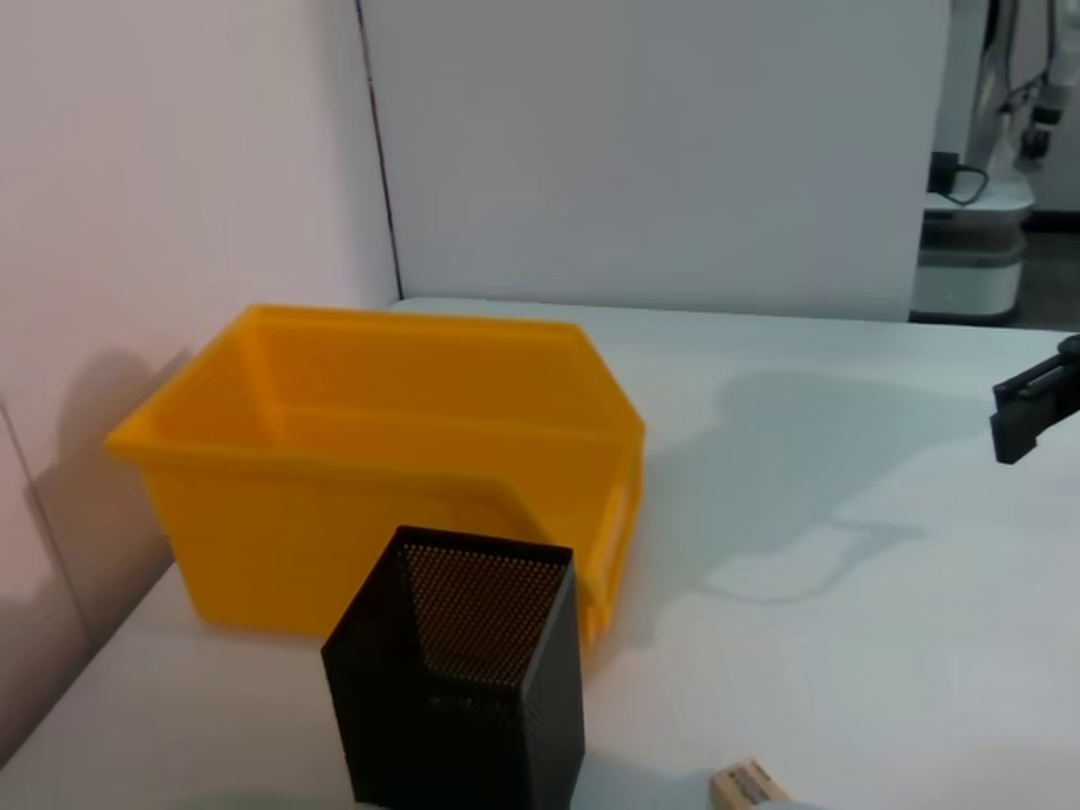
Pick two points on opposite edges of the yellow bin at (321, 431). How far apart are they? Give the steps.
Real size ≈ 24.0 cm
Edges: (139, 462), (638, 489)
Apparent size = √((638 - 139)² + (489 - 462)²) = 500 px
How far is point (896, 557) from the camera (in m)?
0.541
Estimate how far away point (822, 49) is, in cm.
70.2
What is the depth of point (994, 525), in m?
0.558
